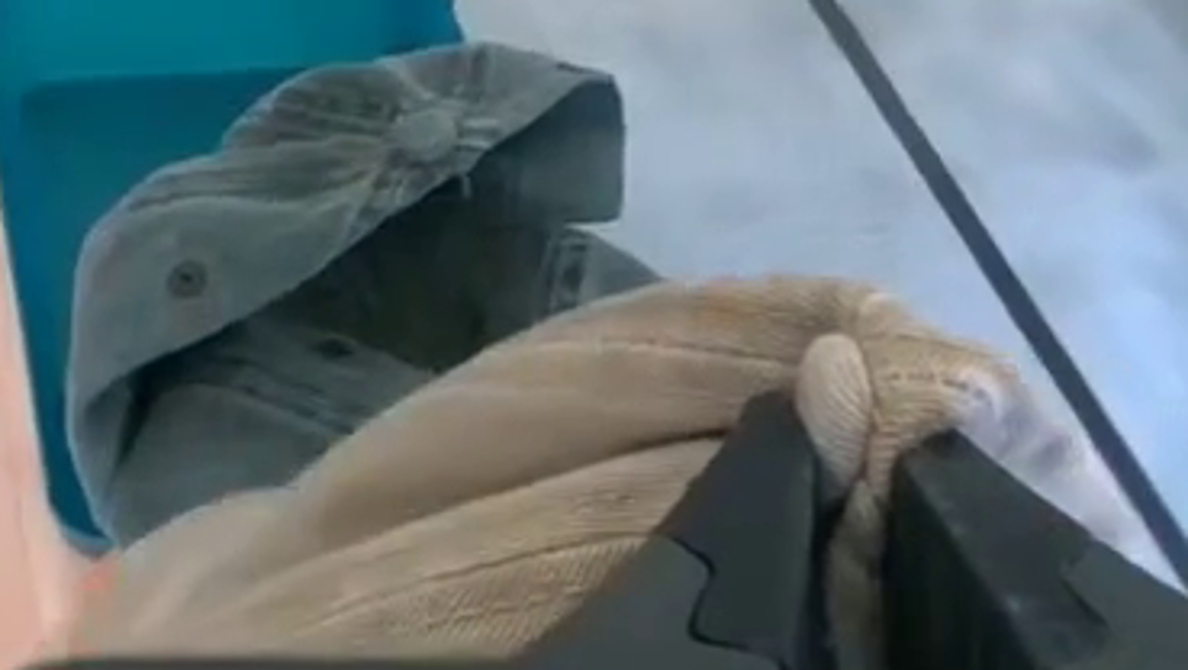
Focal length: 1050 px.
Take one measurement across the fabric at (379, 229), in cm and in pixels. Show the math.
Actual span ≈ 19.0 cm
Endpoints: (68, 402), (620, 97)
Span in pixels = sqrt((620 - 68)^2 + (402 - 97)^2) = 631 px
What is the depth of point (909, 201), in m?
1.99
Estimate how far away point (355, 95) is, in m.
0.30
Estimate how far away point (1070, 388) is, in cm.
188.9
